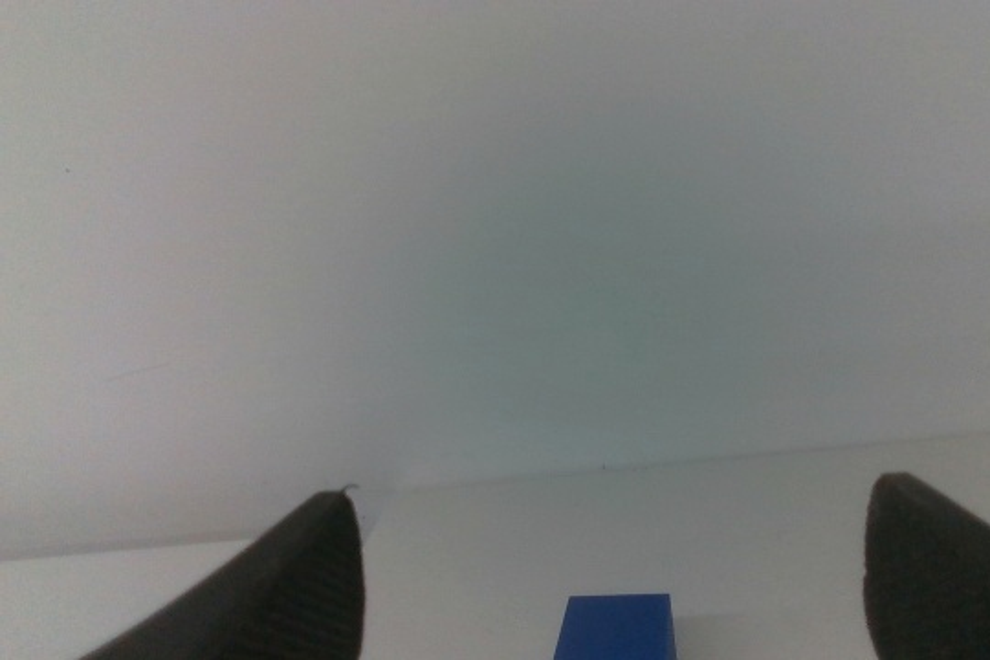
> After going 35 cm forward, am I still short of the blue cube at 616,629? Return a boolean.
False
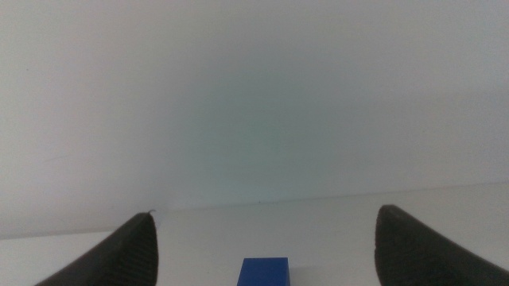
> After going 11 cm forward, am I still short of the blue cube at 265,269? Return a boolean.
True
